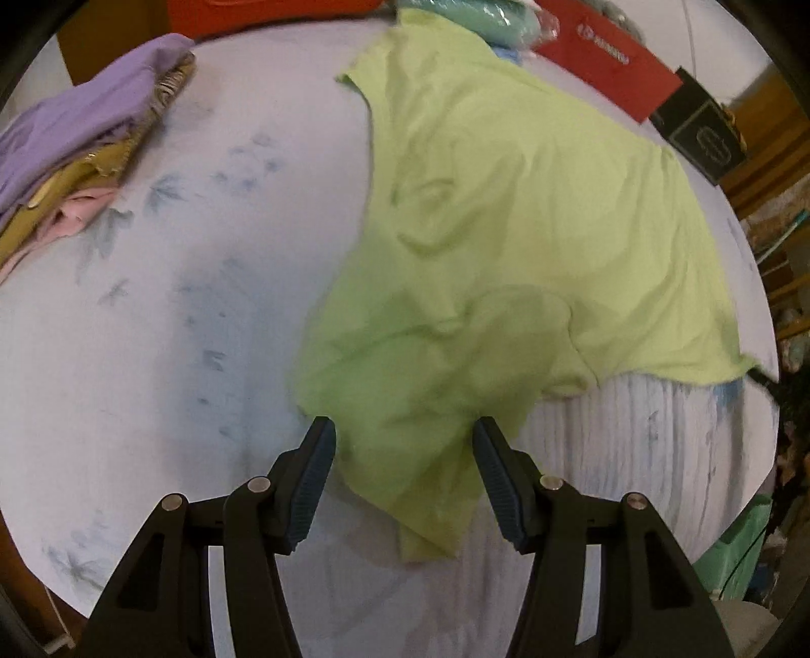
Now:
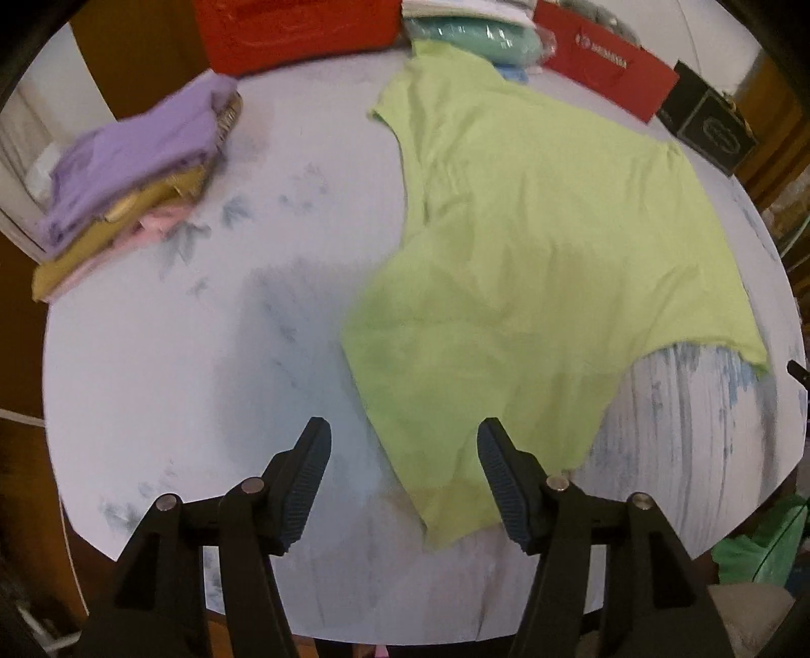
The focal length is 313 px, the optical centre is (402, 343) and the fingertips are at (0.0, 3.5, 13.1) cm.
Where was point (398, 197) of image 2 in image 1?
[362, 175]
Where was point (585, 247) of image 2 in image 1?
[572, 249]
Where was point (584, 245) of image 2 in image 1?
[571, 246]
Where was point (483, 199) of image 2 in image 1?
[465, 184]
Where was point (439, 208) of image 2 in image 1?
[413, 190]
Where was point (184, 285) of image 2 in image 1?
[98, 288]
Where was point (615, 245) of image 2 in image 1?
[604, 248]
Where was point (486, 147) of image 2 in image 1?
[473, 127]
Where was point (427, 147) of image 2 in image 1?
[404, 120]
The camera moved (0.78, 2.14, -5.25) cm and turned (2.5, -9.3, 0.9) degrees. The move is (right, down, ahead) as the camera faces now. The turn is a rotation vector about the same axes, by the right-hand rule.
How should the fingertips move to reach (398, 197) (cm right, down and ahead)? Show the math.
In image 1: (362, 175)
Lens distortion: too large to triangulate
Depth ≈ 24.4 cm
Right of the camera ≈ -0.4 cm
Down from the camera ≈ -12.4 cm
Offset = (right, down, depth) - fingertips = (-0.4, -12.4, 24.4) - (0.0, 3.5, 13.1) = (-0.4, -15.9, 11.3) cm
Is that point where the fingertips would close? no
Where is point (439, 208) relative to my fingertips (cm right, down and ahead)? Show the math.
In image 1: (413, 190)
Lens distortion: too large to triangulate
Depth ≈ 23.0 cm
Right of the camera ≈ 2.9 cm
Down from the camera ≈ -10.7 cm
Offset = (right, down, depth) - fingertips = (2.9, -10.7, 23.0) - (0.0, 3.5, 13.1) = (2.9, -14.2, 9.9) cm
Is that point where the fingertips would close? no
